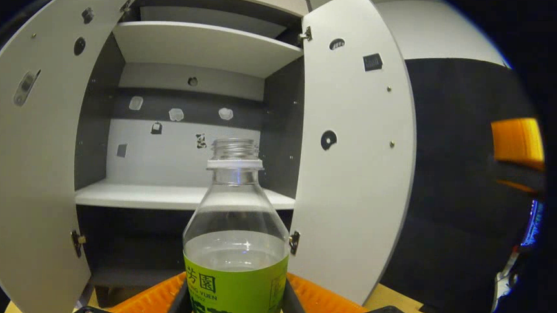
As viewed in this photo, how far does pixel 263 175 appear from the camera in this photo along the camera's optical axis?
636 mm

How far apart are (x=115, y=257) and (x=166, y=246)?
0.159m

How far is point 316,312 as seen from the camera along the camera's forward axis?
0.252 feet

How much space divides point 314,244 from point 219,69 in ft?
2.131

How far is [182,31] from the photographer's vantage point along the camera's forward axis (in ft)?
1.234

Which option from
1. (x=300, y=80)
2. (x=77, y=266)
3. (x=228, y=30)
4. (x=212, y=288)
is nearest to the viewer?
(x=212, y=288)

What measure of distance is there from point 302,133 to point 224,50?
0.342 metres

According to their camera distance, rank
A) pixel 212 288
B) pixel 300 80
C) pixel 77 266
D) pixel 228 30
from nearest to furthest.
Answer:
pixel 212 288 < pixel 77 266 < pixel 228 30 < pixel 300 80

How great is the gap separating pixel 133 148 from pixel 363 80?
600mm

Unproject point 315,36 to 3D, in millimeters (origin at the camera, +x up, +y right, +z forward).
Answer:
(343, 109, 433)

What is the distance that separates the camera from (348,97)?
0.348 meters

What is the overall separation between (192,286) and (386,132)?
0.308 m

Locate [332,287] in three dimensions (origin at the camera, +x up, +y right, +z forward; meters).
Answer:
(-0.254, 0.111, 0.290)

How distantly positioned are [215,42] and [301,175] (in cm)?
43.6

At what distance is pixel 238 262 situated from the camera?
0.263ft

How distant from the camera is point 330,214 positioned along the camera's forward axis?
0.350 meters

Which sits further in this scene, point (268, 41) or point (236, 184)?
point (268, 41)

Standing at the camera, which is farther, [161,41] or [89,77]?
[161,41]

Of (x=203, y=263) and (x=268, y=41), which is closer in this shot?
(x=203, y=263)

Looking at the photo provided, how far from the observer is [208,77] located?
2.001 ft

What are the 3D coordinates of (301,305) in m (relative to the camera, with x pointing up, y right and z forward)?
(-0.089, 0.018, 0.084)

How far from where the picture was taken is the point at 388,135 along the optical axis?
0.898 ft

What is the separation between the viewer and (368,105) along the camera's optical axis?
30.9 cm
